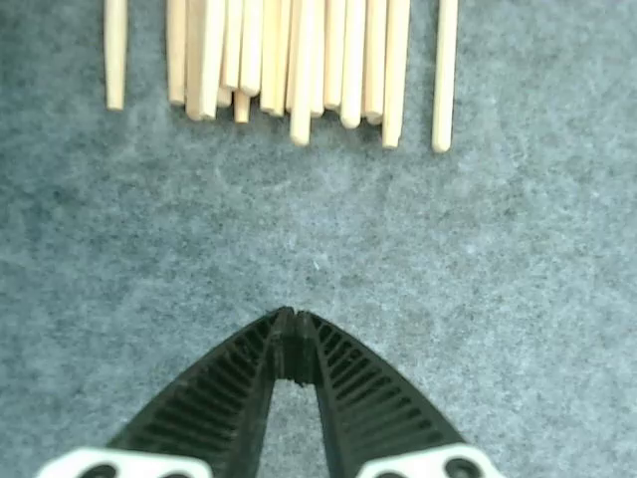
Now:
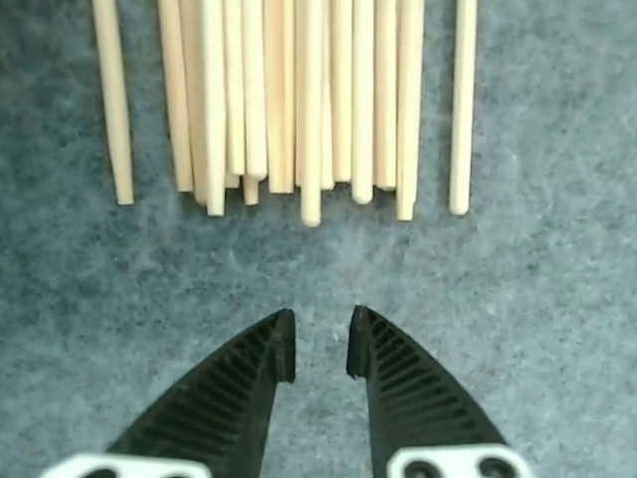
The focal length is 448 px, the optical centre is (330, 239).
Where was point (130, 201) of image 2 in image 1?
[120, 107]
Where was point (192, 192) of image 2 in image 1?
[183, 106]
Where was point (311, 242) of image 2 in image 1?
[297, 169]
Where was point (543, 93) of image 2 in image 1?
[519, 52]
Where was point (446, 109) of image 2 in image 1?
[430, 57]
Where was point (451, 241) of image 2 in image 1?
[432, 180]
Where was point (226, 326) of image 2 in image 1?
[205, 246]
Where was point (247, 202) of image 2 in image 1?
[237, 120]
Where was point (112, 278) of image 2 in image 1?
[92, 187]
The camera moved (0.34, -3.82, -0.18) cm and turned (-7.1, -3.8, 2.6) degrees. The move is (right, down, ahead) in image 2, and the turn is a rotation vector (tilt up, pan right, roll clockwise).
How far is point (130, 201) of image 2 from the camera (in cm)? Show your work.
Same point in image 1: (120, 107)
Lens distortion: small
Corrected for the turn = (120, 107) rotated by (7.1, 3.8, -2.6) degrees = (140, 58)
Parallax in y = 58 - 201 = -143 px
Pixels from centre = 58 - 239 = -181 px
Depth = (focal length * move down - pixels from centre * move ahead) / parallax = (448 * (-3.82) - (-181) * (-0.18)) / (-143) = (-1711.36 - 32.58) / (-143) = -1743.94 / (-143) = 12.2 cm
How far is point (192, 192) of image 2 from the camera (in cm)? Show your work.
Same point in image 1: (183, 106)
Lens distortion: small
Corrected for the turn = (183, 106) rotated by (7.1, 3.8, -2.6) degrees = (202, 53)
Parallax in y = 53 - 192 = -139 px
Pixels from centre = 53 - 239 = -186 px
Depth = (focal length * move down - pixels from centre * move ahead) / parallax = (448 * (-3.82) - (-186) * (-0.18)) / (-139) = (-1711.36 - 33.48) / (-139) = -1744.84 / (-139) = 12.6 cm
